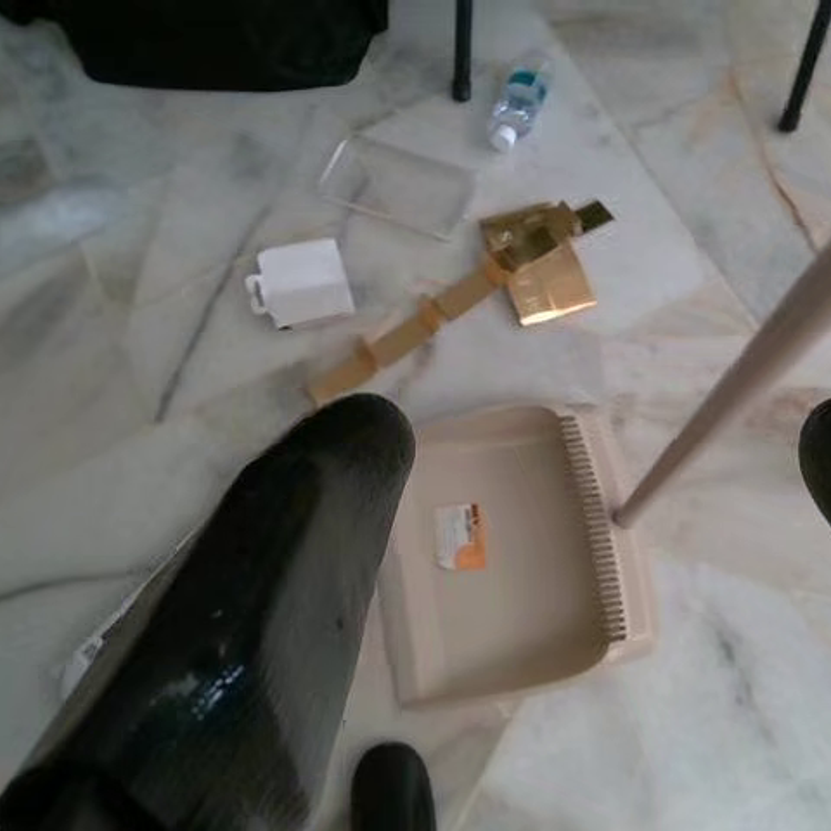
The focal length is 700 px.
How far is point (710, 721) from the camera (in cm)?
62.9
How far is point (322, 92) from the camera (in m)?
0.85
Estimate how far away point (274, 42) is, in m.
0.77
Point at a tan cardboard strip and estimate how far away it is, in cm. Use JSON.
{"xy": [397, 338], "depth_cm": 72.9}
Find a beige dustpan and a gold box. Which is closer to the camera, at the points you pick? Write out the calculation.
Beige dustpan: at (509, 572), depth ~ 64.6 cm
Gold box: at (544, 260), depth ~ 75.9 cm
Comparison: 64.6 < 75.9
Closer: beige dustpan
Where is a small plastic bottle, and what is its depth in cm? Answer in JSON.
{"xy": [516, 106], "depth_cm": 82.3}
